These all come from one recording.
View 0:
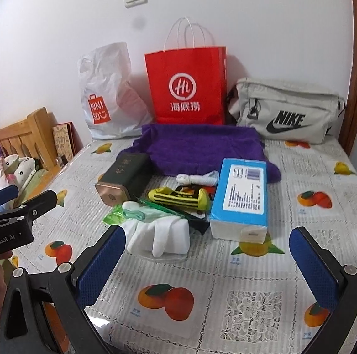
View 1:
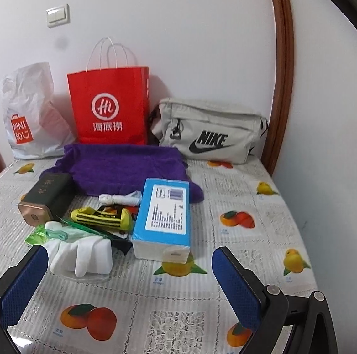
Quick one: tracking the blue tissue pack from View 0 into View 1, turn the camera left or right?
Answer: left
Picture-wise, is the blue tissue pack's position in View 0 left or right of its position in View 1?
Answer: right
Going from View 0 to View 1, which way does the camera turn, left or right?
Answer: right
